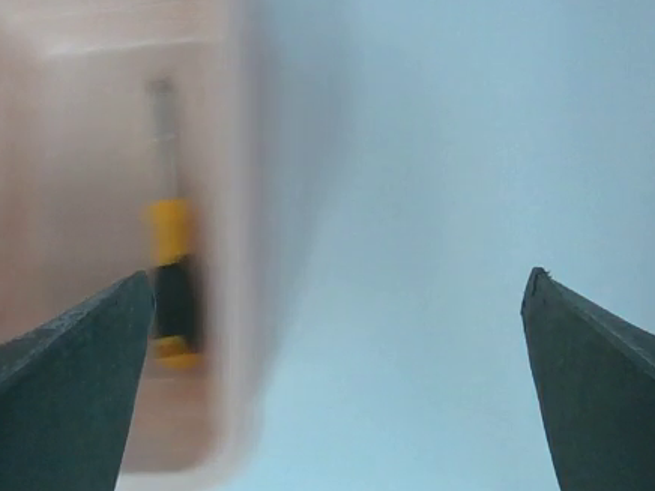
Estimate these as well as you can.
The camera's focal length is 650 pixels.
### What's the remaining forward stroke to the screwdriver at [172, 260]? Use centimetres. Format: JSON
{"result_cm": 15.3}

### Tell me whether the bin at [2, 156] is left or right of the end effector. Format: JSON
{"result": "left"}

### Align with the screwdriver at [172, 260]: left or right? Format: JSON
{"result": "left"}

### Along the gripper's forward direction, how far do the fingertips have left to the bin at [2, 156]? Use centimetres. Format: JSON
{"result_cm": 21.9}

